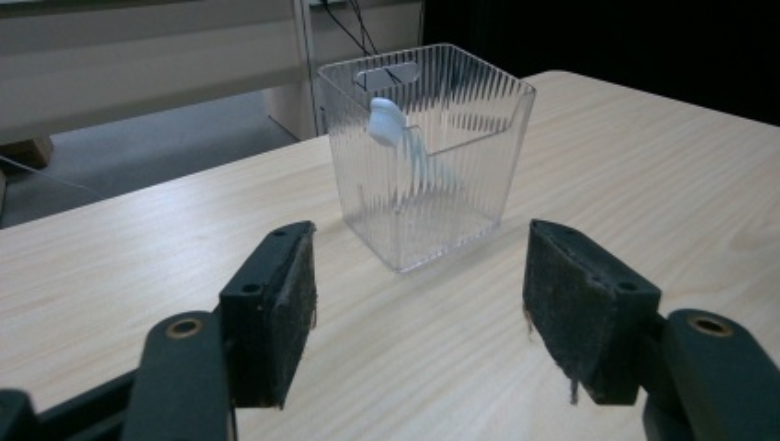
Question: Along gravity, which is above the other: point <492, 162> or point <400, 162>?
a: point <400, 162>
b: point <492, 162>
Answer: a

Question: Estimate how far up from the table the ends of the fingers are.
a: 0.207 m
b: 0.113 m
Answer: b

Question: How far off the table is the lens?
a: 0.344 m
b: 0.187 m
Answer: b

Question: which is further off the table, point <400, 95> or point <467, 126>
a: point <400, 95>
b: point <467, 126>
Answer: a

